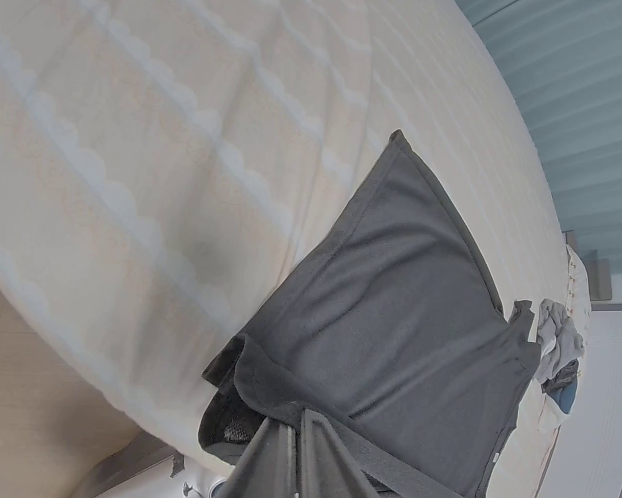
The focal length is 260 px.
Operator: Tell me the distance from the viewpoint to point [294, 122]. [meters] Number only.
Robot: 0.210
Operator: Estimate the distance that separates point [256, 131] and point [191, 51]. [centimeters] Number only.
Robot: 8.3
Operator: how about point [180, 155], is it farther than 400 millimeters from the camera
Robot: no
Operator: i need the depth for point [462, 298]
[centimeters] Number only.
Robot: 30.8
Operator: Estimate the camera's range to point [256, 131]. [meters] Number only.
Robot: 0.189
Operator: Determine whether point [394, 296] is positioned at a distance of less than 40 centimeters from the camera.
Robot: yes
